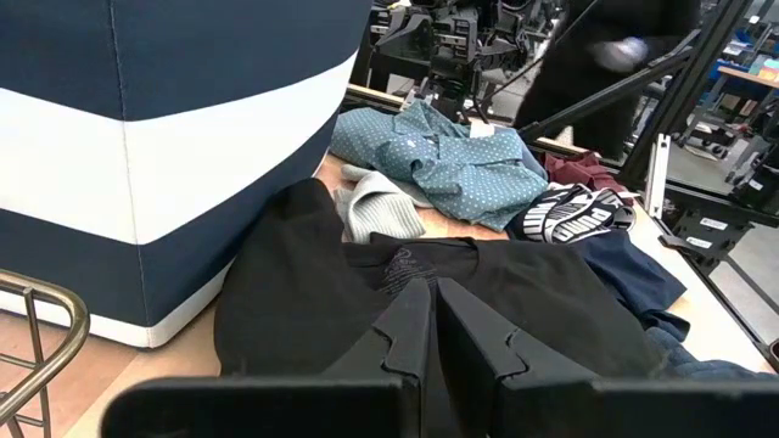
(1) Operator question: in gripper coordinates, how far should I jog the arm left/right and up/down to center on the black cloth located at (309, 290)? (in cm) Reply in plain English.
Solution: The in-plane displacement from the gripper axis to the black cloth located at (309, 290) amounts to 6.0 centimeters left and 6.4 centimeters down.
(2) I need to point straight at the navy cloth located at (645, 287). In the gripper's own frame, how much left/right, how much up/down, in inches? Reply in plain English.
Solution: The in-plane displacement from the gripper axis to the navy cloth located at (645, 287) amounts to 9.8 inches right and 5.7 inches down.
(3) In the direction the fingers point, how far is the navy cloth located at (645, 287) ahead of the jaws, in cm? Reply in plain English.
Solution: The along-axis distance from the fingertips to the navy cloth located at (645, 287) works out to 26.1 centimeters.
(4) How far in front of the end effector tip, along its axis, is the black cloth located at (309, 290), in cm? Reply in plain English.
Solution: To be level with the black cloth located at (309, 290), the gripper must still advance 11.3 centimeters.
